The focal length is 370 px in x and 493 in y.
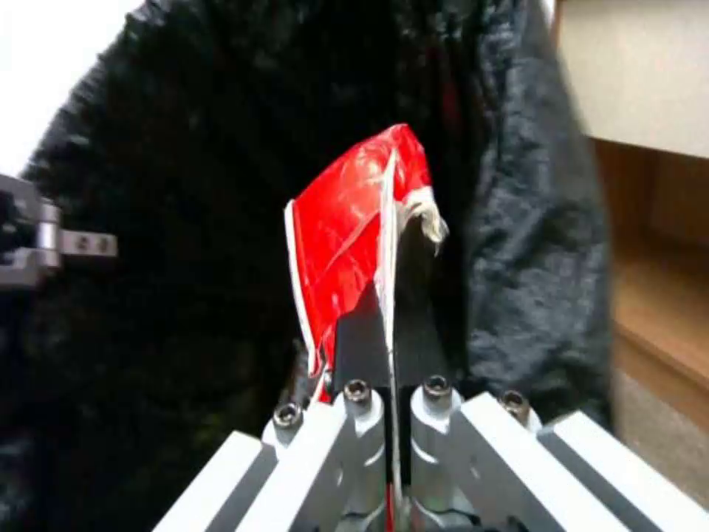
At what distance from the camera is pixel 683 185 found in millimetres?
703

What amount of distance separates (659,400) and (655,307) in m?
0.114

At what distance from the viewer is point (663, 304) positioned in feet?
1.904

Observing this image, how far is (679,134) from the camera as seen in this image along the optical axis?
439mm

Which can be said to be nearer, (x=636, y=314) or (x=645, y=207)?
(x=636, y=314)

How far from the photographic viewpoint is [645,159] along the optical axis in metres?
0.714

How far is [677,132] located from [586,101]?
0.412 ft

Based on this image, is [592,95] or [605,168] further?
[605,168]

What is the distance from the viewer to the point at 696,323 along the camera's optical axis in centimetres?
54.0

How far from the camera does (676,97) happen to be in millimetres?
435

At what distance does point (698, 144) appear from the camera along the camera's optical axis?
42.4 cm

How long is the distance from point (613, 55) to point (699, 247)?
40.9cm

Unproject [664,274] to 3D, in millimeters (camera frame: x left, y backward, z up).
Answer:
(-552, -639, -17)

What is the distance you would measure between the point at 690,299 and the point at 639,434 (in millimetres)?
218

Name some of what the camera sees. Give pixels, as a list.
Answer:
- packet (354, 229)
- dark bin (185, 184)

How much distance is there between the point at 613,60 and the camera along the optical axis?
0.492 meters

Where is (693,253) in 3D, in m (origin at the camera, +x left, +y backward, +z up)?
(-0.634, -0.673, 0.011)
